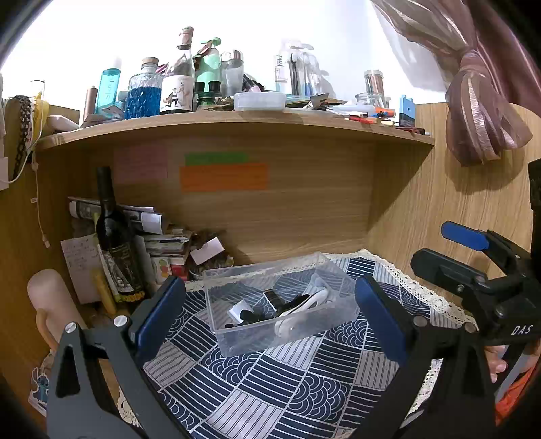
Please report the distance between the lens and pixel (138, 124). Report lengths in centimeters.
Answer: 20.6 centimeters.
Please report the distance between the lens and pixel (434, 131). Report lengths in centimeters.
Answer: 30.9 centimeters.
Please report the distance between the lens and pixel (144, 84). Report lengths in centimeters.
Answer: 21.8 centimeters.
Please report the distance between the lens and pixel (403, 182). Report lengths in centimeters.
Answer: 43.4 centimeters.
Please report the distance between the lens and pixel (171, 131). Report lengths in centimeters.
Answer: 28.4 centimeters.
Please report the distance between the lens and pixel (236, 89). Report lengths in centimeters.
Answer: 32.0 centimeters.
